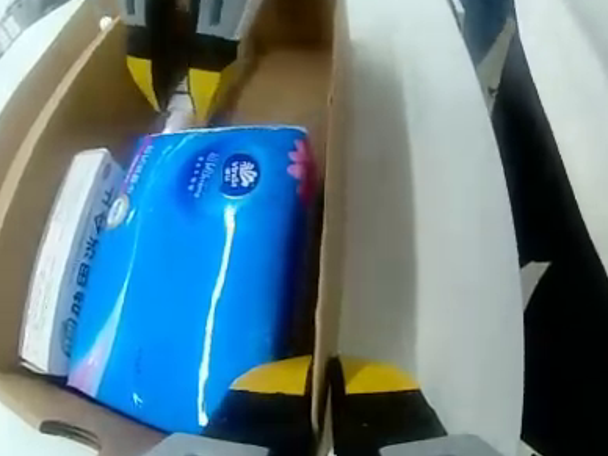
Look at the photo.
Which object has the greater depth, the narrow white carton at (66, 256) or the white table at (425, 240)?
white table
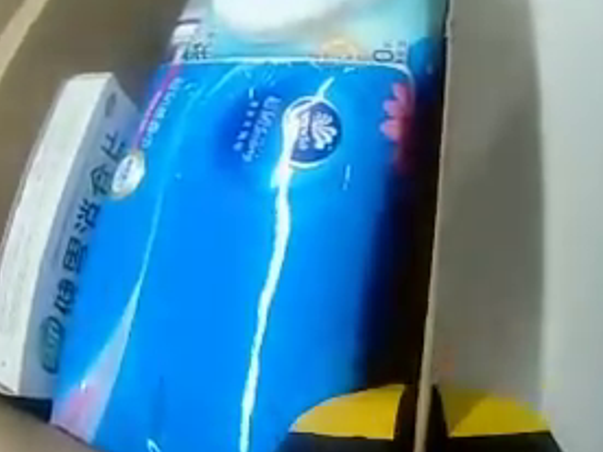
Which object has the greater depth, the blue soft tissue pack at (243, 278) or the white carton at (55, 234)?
white carton
